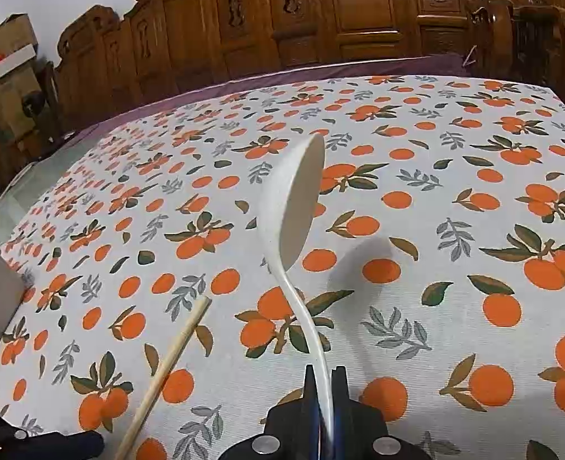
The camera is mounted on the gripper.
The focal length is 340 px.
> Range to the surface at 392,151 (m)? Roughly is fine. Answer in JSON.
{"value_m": 0.29}
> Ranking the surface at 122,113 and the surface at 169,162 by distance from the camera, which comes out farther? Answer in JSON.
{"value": "surface at 122,113"}
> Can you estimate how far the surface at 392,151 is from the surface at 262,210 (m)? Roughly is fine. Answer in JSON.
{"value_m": 0.20}
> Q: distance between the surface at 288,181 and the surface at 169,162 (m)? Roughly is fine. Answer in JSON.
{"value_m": 0.33}
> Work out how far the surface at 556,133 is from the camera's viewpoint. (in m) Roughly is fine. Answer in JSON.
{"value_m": 0.27}
